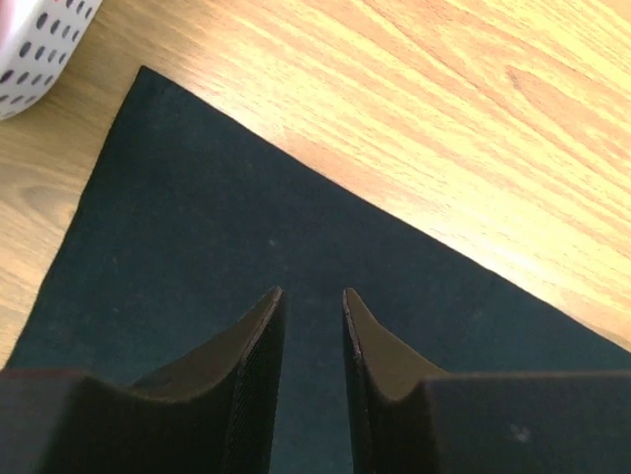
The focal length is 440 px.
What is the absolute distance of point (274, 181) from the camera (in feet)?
0.731

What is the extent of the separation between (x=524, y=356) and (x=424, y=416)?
24.5cm

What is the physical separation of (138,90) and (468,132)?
168 millimetres

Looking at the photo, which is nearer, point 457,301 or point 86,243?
point 86,243

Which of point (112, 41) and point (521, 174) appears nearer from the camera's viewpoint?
point (112, 41)

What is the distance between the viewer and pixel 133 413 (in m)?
0.044

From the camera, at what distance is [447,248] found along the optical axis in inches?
9.32

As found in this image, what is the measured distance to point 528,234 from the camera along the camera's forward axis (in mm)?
241

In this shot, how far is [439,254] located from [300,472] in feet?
0.471

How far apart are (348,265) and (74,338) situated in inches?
5.70

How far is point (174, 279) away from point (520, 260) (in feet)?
0.619

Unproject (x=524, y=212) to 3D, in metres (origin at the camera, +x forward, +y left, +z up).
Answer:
(0.239, -0.117, 0.014)

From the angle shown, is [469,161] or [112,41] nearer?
[112,41]

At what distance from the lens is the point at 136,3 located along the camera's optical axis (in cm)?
20.7

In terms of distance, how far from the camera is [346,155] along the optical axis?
225 millimetres

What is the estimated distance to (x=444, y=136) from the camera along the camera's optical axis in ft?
0.753

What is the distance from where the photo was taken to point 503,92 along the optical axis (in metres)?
0.230

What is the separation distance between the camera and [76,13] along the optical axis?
176 mm

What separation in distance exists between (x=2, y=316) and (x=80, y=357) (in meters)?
0.042

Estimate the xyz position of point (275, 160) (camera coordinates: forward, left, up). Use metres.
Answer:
(0.222, 0.020, 0.039)

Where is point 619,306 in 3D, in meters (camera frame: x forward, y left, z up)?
(0.252, -0.182, -0.041)
